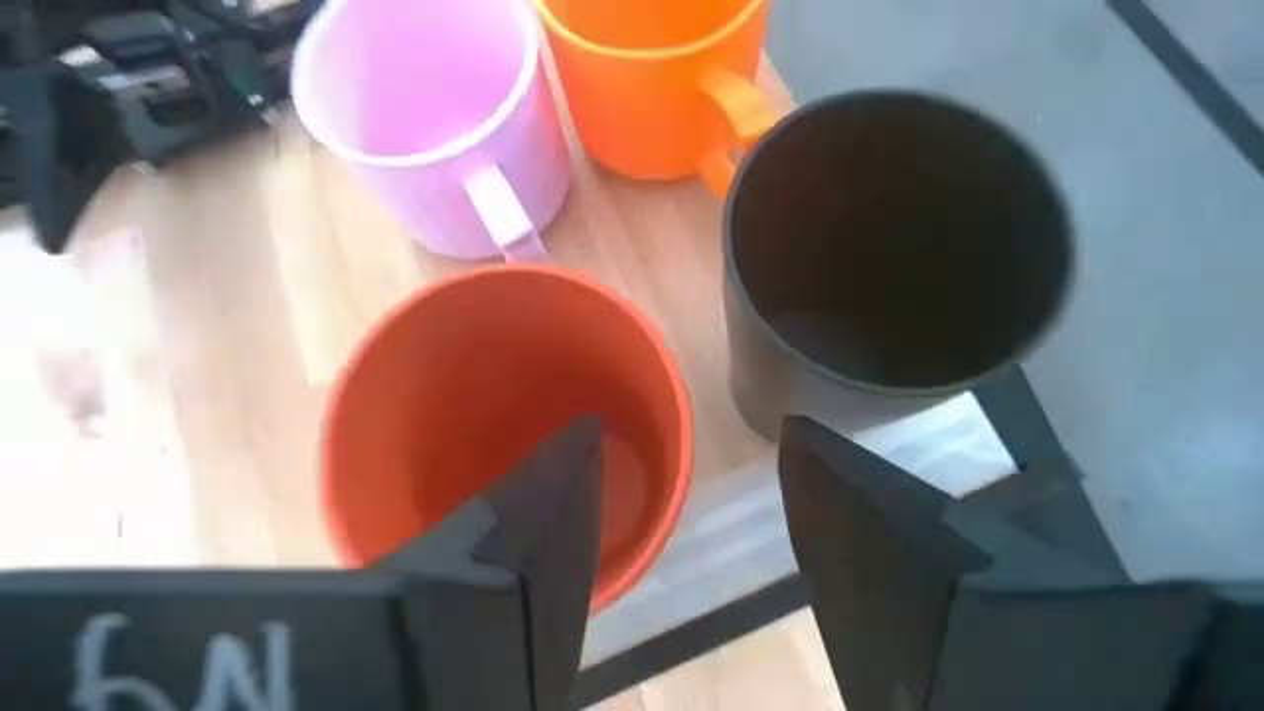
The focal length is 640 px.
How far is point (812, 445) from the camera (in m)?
0.095
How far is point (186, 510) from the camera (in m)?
0.415
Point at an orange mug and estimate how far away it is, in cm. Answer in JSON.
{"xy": [656, 58], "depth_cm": 20.7}
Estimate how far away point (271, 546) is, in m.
0.404
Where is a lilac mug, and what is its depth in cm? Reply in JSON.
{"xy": [419, 85], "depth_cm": 26.1}
